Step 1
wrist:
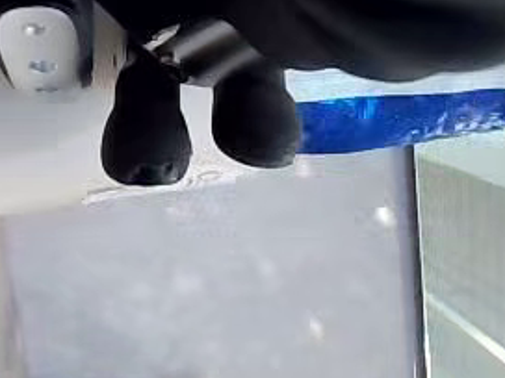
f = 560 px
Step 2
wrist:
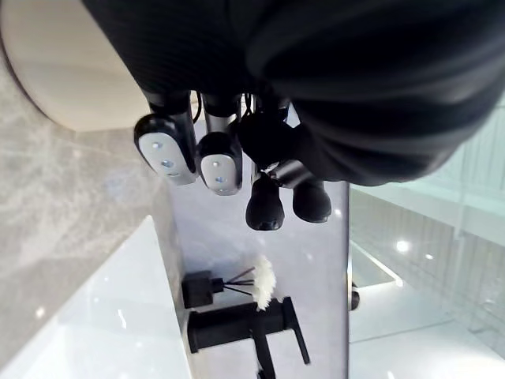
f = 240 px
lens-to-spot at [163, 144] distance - 3.6 in
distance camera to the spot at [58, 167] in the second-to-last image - 5.3 in
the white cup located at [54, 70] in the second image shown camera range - 5.0 in
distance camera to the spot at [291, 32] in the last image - 1.8 in
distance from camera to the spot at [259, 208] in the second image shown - 4.8 in
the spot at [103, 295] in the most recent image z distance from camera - 7.9 in
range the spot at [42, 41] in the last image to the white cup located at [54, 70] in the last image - 0.6 in
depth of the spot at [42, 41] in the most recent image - 4.5 in
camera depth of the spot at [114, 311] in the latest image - 8.3 in
